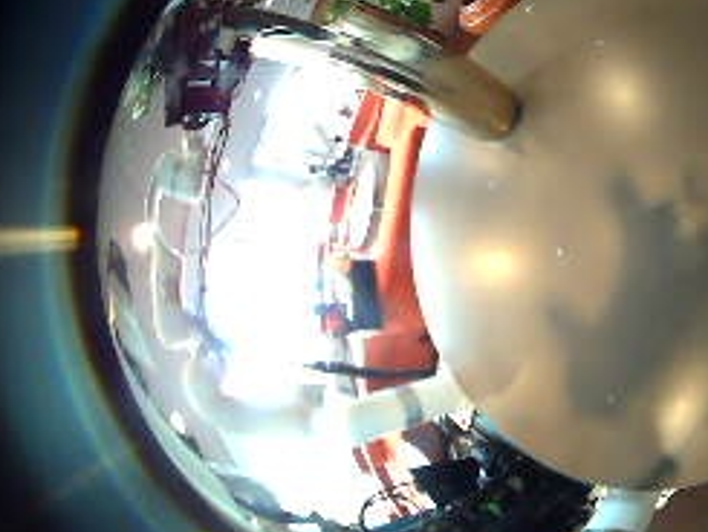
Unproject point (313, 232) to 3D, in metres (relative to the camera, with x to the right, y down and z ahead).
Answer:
(-0.979, -0.743, 5.595)

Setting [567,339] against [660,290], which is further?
[567,339]

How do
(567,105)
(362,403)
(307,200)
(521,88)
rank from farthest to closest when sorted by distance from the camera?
1. (307,200)
2. (362,403)
3. (521,88)
4. (567,105)

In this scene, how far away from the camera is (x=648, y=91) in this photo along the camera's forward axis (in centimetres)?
2.1

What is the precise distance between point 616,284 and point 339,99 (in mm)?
6019

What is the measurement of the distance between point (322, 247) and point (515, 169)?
18.296ft

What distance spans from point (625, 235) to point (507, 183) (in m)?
0.19

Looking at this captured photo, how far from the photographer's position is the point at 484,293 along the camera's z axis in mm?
297

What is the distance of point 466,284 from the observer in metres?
0.34

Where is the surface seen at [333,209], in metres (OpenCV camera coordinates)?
(-0.369, -0.903, 3.838)

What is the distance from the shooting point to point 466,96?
0.667 feet

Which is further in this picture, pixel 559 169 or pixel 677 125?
pixel 559 169

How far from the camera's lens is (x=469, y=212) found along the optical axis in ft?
1.08

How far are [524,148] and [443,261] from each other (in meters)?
0.26

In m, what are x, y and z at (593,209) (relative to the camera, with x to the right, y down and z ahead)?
(0.231, -0.052, 0.118)

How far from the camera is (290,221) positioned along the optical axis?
5.34 meters

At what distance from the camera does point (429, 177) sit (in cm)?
47.4

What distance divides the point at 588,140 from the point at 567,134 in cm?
3.2

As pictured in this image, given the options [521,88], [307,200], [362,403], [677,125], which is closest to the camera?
[677,125]

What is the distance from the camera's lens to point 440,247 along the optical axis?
1.378 feet

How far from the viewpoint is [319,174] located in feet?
17.45

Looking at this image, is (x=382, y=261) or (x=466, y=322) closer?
(x=466, y=322)

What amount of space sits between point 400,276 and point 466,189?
0.76 meters
